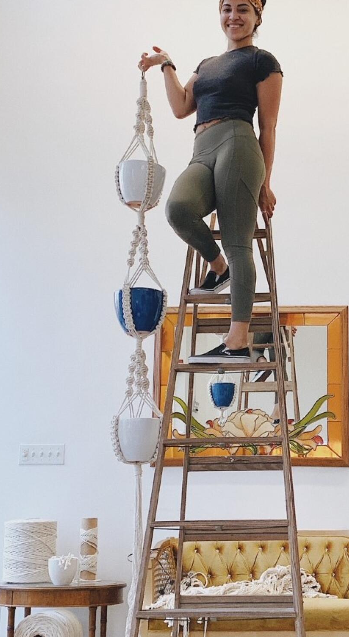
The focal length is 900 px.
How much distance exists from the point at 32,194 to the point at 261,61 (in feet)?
8.14

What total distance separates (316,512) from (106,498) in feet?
3.62

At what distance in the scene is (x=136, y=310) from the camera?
2918 mm

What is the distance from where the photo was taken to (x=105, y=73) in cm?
525

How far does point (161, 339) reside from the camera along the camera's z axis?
4.93 m

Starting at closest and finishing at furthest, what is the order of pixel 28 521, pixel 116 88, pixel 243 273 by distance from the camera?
pixel 243 273 → pixel 28 521 → pixel 116 88

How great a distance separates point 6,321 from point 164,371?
93cm

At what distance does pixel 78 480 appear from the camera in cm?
478

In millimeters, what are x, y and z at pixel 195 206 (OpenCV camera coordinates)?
(66, -345, 2775)

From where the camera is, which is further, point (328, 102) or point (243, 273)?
point (328, 102)

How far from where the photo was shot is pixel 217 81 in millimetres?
2951

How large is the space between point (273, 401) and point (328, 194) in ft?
3.97

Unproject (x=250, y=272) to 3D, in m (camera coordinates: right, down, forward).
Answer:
(0.24, -0.14, 2.78)

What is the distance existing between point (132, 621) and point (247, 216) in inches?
49.1

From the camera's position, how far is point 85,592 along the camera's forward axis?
416 centimetres

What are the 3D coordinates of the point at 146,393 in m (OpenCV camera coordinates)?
(-0.09, 0.24, 2.84)

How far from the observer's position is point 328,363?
4.80 metres

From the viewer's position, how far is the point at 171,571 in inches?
177

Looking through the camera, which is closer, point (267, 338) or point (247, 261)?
point (247, 261)

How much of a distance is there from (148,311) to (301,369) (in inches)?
80.9

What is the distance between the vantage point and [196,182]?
111 inches

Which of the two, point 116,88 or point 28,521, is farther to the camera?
point 116,88

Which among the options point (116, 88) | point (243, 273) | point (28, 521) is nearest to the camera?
point (243, 273)
